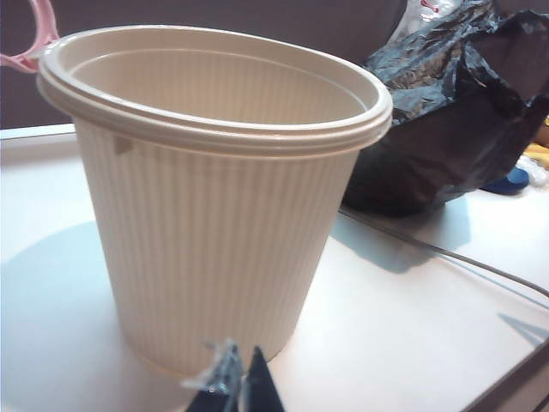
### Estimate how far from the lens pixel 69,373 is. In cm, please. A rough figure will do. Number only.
35

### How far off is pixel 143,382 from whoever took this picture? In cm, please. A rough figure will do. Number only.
35

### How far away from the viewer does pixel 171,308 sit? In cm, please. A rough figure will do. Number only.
30

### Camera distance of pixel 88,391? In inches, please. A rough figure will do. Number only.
13

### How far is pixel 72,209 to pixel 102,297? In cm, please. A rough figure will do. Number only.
18

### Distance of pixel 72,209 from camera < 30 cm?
No.

